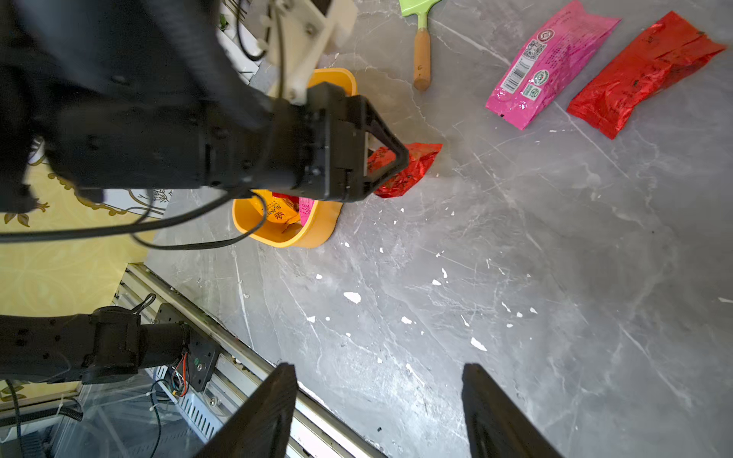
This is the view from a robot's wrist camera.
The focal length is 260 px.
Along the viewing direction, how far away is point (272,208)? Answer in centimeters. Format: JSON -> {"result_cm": 38.0}
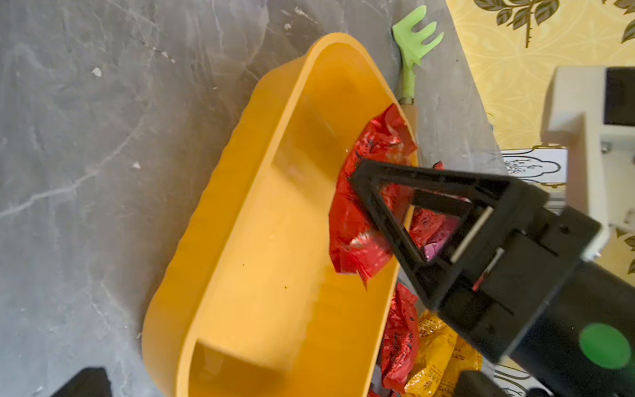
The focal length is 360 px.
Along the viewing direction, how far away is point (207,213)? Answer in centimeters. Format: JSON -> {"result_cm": 20.3}
